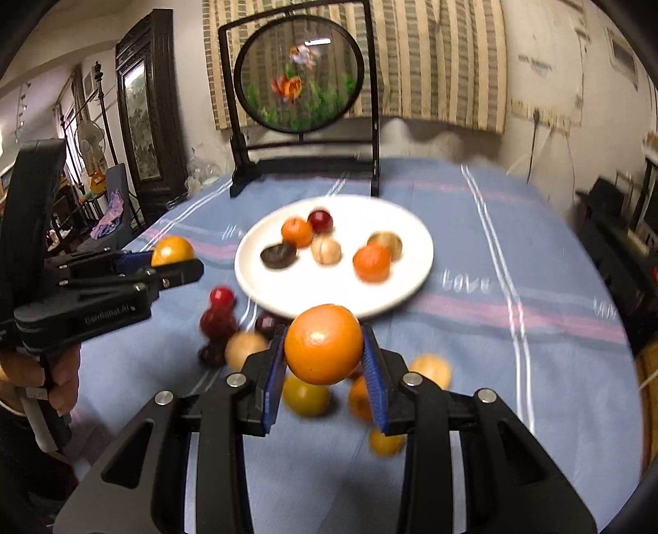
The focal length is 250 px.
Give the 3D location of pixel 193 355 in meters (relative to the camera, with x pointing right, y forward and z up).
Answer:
(-0.145, 0.240, -0.096)

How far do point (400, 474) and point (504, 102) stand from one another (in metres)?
1.13

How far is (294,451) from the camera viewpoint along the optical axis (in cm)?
16.1

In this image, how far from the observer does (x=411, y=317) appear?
0.833 feet

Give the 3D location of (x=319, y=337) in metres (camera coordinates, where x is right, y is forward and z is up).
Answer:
(-0.002, 0.097, -0.027)

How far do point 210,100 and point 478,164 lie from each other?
4.898 ft

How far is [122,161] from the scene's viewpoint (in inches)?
56.48

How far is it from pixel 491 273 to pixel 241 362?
0.31 metres

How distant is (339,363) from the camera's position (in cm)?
9.5

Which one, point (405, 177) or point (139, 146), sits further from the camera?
point (139, 146)

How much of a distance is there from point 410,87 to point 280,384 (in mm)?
1098

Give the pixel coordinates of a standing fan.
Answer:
[91,138]

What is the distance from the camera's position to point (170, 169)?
131.3cm

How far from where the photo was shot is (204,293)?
31.6 centimetres

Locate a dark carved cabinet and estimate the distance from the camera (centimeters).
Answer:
(144, 111), 108.0 centimeters

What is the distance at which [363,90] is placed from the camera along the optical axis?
831 mm

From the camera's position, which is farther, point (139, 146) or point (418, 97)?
point (139, 146)

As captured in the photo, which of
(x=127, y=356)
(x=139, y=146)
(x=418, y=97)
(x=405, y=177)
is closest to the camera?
(x=127, y=356)

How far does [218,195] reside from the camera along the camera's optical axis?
574mm
